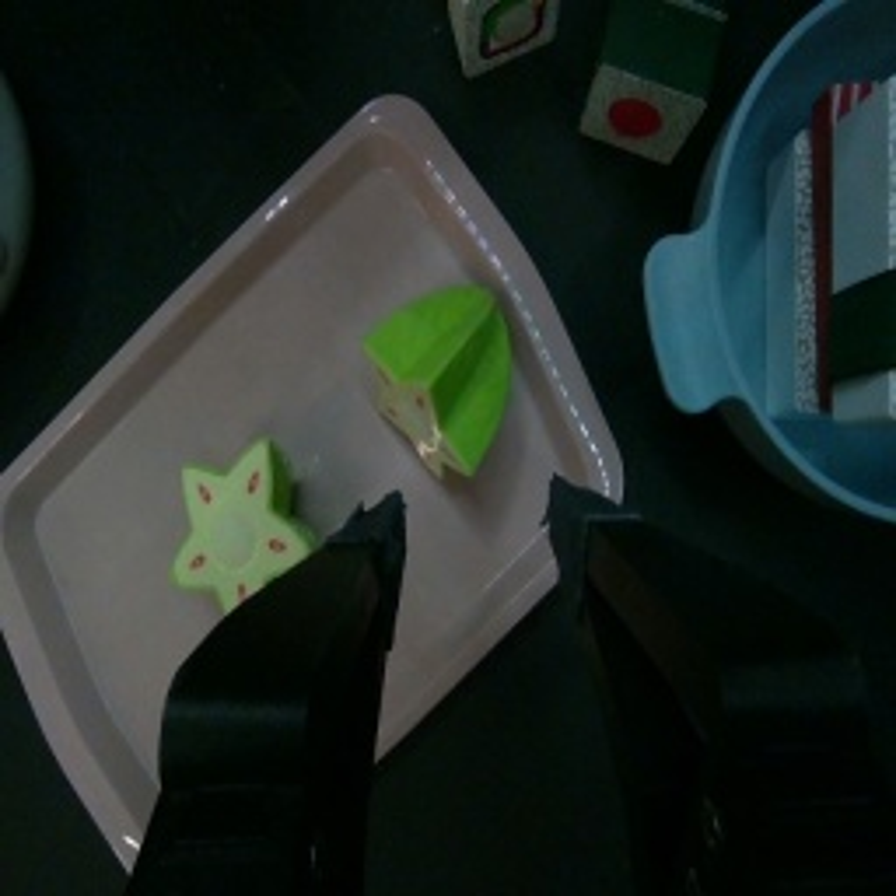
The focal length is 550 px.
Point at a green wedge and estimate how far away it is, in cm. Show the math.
Position in the image: (449, 369)
Opposite edges: (378, 401), (514, 368)
Size in the image = sqrt((514 - 378)^2 + (401 - 368)^2) = 140 px
Physical size ≈ 4.7 cm
Distance = focal length * physical size / size in the image = 550 * 4.7 / 140 = 18.5 cm
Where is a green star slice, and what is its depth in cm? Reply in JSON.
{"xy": [239, 526], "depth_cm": 17.4}
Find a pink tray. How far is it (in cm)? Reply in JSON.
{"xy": [141, 701], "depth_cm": 20.3}
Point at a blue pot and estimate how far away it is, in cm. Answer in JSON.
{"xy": [684, 323], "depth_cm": 15.3}
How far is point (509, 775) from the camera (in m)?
0.196
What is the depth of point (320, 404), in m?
0.205
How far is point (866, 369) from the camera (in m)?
0.147
